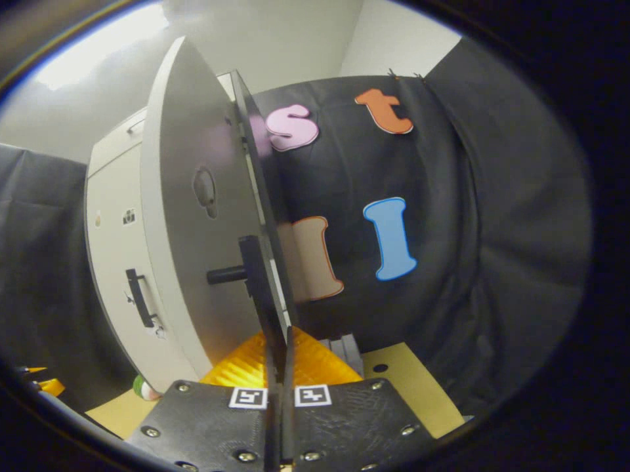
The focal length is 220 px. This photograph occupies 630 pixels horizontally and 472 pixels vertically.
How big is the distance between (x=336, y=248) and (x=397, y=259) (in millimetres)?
219

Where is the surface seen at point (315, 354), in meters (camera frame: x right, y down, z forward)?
(0.003, 0.073, 0.099)

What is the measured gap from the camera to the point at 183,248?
0.312 feet

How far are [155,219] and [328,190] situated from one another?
62.7 cm

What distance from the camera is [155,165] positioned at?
0.270ft

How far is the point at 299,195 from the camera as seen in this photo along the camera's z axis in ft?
2.219

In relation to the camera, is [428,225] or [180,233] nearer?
[180,233]

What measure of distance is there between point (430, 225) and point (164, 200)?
29.77 inches

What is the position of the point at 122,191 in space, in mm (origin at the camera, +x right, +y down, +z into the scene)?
(-429, -124, 318)

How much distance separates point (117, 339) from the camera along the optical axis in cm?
33.9

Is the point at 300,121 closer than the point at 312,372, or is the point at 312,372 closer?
the point at 312,372

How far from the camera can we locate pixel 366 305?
711 mm

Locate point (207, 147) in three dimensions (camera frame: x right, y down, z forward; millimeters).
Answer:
(-92, -92, 154)

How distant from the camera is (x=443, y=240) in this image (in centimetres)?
66.1

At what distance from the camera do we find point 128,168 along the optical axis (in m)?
0.320

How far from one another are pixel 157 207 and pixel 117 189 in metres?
0.460

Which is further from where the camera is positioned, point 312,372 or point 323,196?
point 323,196

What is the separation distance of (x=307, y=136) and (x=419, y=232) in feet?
1.769

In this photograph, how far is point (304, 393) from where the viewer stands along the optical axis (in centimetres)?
6.0

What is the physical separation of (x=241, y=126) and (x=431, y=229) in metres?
0.672

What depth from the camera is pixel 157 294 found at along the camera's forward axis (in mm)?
319
